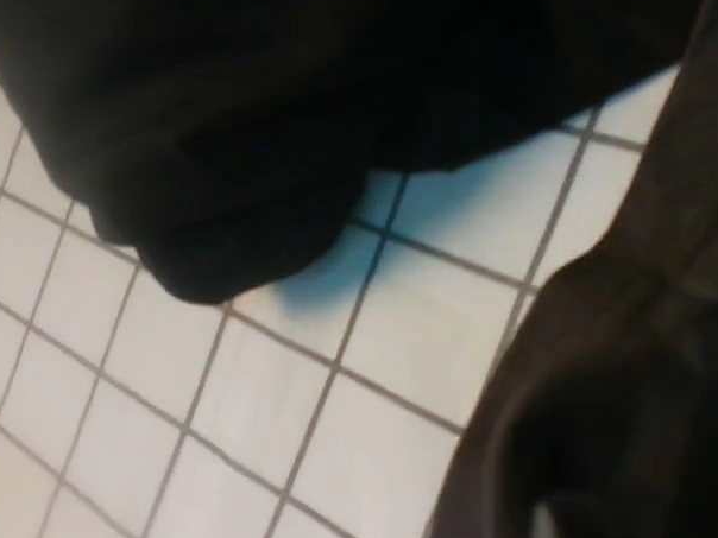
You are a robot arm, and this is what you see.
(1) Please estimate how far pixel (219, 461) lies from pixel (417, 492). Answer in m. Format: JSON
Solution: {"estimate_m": 0.075}
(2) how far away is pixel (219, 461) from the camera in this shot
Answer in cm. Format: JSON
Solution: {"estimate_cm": 32.1}
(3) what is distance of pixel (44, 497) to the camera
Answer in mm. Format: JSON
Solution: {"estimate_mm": 377}
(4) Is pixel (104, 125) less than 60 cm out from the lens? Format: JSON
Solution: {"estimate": true}
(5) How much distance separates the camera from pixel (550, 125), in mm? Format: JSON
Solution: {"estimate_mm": 263}
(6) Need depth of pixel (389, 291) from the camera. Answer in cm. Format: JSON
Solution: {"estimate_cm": 28.9}
